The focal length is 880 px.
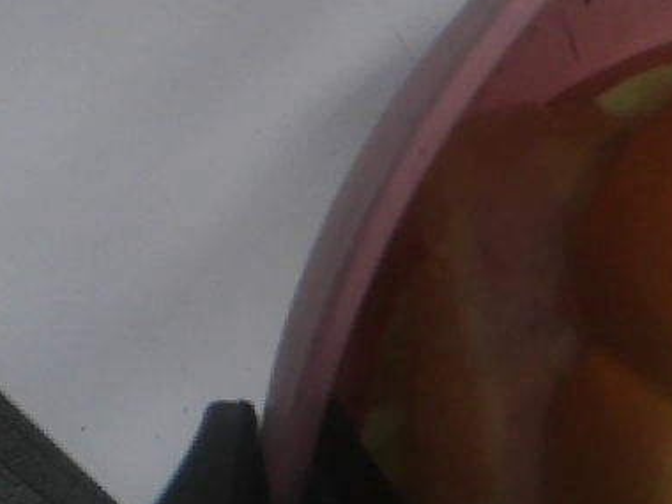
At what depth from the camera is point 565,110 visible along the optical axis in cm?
12.4

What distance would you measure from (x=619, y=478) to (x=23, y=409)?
19.2 cm

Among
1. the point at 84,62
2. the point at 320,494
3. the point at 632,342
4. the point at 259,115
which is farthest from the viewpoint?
the point at 259,115

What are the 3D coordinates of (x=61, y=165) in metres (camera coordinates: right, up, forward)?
(-0.079, 0.025, 0.249)

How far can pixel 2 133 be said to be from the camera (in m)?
0.241

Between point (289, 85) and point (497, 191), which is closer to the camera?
point (497, 191)

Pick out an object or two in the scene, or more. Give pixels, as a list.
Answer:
- pink plate (442, 129)

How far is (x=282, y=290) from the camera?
287 mm

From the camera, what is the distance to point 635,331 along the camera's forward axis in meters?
0.118

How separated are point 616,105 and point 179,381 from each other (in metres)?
0.188

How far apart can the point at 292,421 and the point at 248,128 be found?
178 mm

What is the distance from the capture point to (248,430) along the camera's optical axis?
0.343 feet

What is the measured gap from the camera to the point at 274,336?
0.950 ft

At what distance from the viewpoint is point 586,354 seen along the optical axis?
0.404 ft

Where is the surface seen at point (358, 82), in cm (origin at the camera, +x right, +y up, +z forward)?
(0.7, 5.4, 28.3)

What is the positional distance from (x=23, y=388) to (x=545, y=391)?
0.598 ft

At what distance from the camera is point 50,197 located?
0.820ft

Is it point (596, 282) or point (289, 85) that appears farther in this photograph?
point (289, 85)
